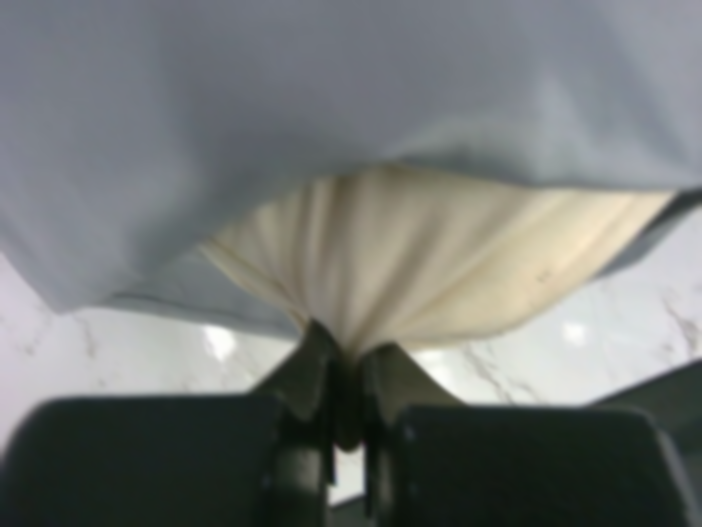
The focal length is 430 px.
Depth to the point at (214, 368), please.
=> ~255 mm.
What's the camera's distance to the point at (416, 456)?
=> ~31 mm.
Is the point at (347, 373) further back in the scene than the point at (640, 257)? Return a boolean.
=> False
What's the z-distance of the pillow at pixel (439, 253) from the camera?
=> ~107 mm.
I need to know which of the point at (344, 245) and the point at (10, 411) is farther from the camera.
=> The point at (10, 411).
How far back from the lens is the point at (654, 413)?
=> ~309 mm.
